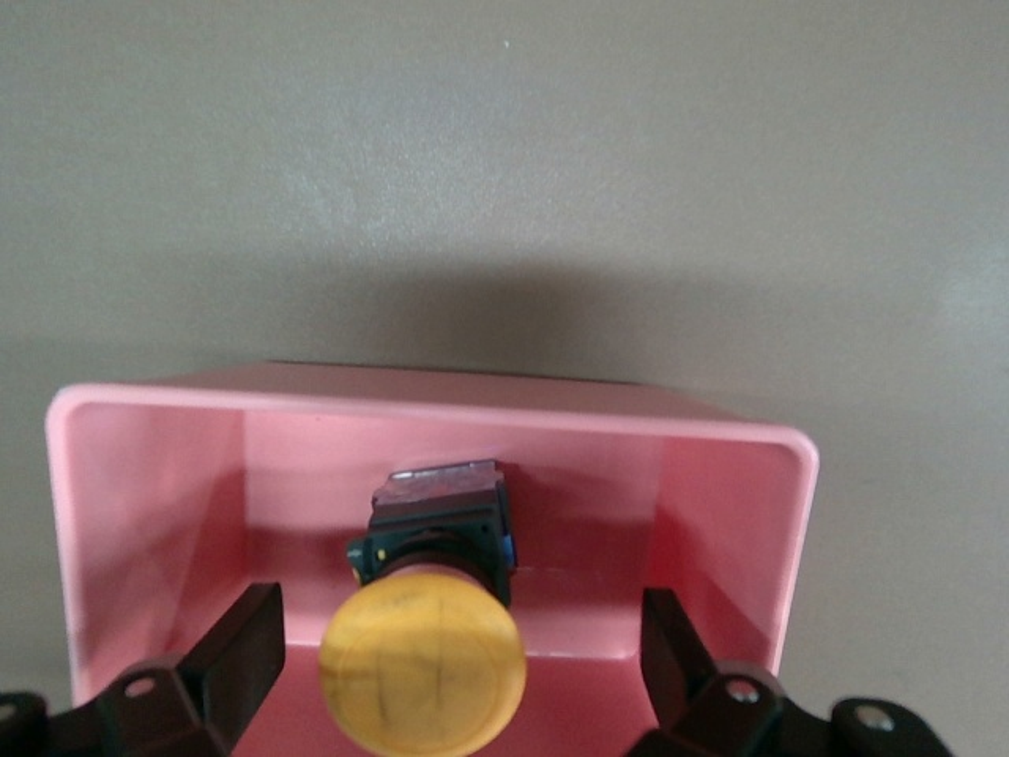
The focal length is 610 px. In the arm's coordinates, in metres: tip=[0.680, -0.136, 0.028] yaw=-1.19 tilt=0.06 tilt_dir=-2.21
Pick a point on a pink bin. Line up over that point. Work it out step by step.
Pink bin: at (201, 484)
Where the gripper would land: (468, 603)
Gap right in the image: about -0.068 m
Gap up in the image: about 0.035 m
Image right, in the arm's axes = (cos(yaw), sin(yaw)) = (cos(-1.19), sin(-1.19)) = (0.372, -0.928)
Image up, in the arm's axes = (-sin(yaw), cos(yaw)) = (0.928, 0.372)
Move = gap right * image right + gap up * image up = -0.068 * (0.372, -0.928) + 0.035 * (0.928, 0.372) = (0.007, 0.076) m
Goal = tip + move = (0.680, -0.136) + (0.007, 0.076) = (0.687, -0.060) m
Distance to move = sqrt(0.007^2 + 0.076^2) = 0.076 m
Lined up to begin with (within 0.02 m)? 0.076 >= 0.02, so no
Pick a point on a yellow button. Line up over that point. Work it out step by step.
Yellow button: at (421, 655)
Where the gripper would land: (468, 603)
Gap right in the image: about -0.007 m
Gap up in the image: about 0.021 m, ignoring height (the point only appears below the landing spot because of the viewpoint)
Image right, in the arm's axes = (cos(yaw), sin(yaw)) = (cos(-1.19), sin(-1.19)) = (0.372, -0.928)
Image up, in the arm's axes = (-sin(yaw), cos(yaw)) = (0.928, 0.372)
Move = gap right * image right + gap up * image up = -0.007 * (0.372, -0.928) + 0.021 * (0.928, 0.372) = (0.017, 0.014) m
Goal = tip + move = (0.680, -0.136) + (0.017, 0.014) = (0.697, -0.122) m
Distance to move = sqrt(0.017^2 + 0.014^2) = 0.022 m
Lined up to begin with (within 0.02 m)? 0.022 >= 0.02, so no
